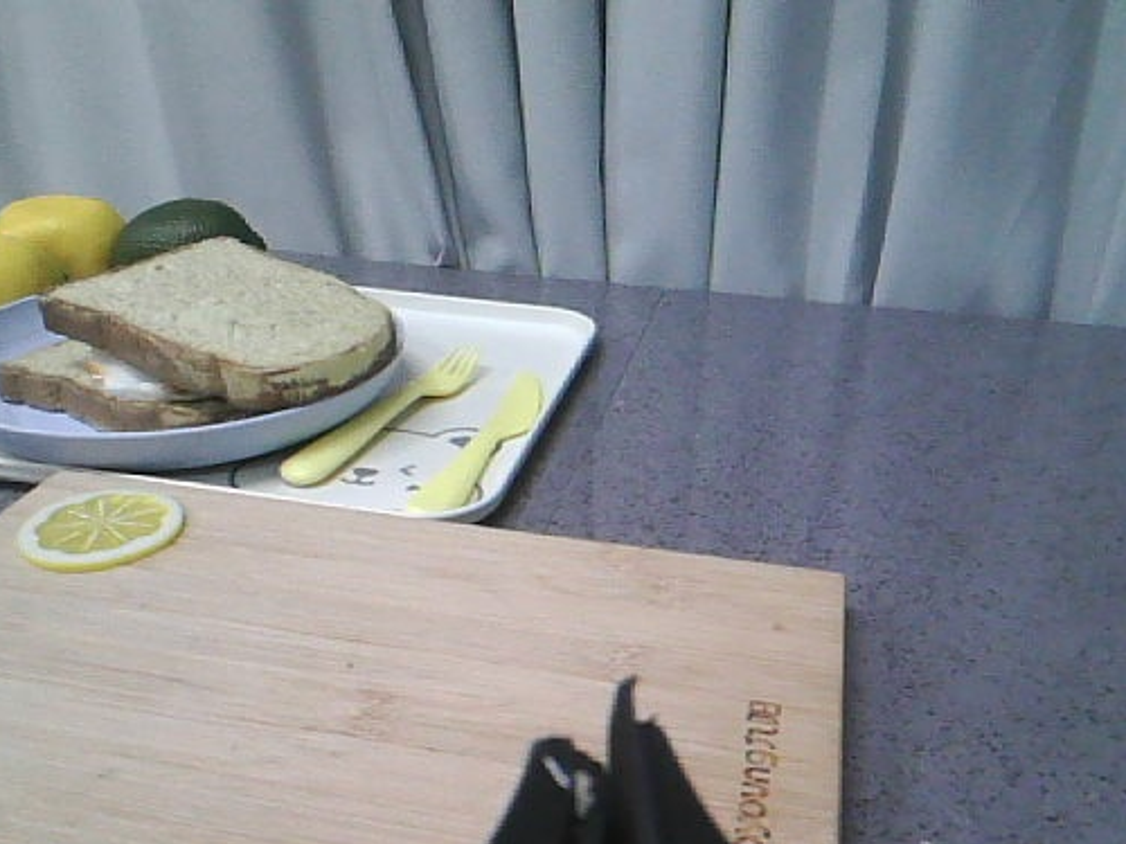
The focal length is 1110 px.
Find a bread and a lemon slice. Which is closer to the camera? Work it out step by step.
Bread: pixel (251, 327), depth ≈ 50.8 cm
Lemon slice: pixel (100, 530), depth ≈ 42.7 cm
Compare the depths: 42.7 < 50.8
Closer to the camera: lemon slice
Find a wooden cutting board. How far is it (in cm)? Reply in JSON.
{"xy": [190, 782], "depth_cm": 31.8}
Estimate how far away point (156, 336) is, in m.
0.490
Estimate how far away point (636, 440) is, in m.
0.552
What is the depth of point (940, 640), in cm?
41.3
